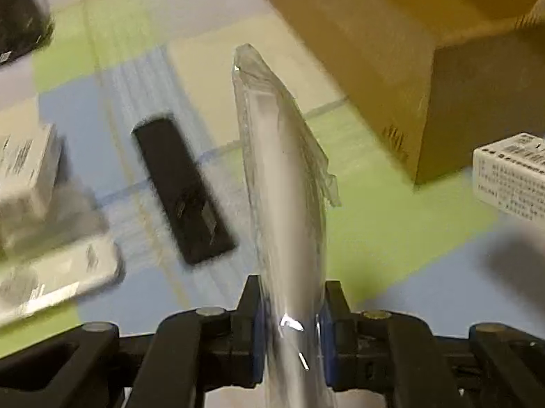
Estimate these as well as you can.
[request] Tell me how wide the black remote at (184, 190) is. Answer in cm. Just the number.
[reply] 3.7
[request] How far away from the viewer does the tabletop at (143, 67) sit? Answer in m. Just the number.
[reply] 0.499
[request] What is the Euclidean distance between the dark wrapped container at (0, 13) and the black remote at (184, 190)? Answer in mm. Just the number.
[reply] 337
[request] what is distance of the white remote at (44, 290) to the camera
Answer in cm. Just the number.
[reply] 31.3
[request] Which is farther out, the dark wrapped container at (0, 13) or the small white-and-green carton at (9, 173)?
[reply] dark wrapped container
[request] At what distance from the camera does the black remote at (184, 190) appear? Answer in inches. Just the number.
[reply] 14.8
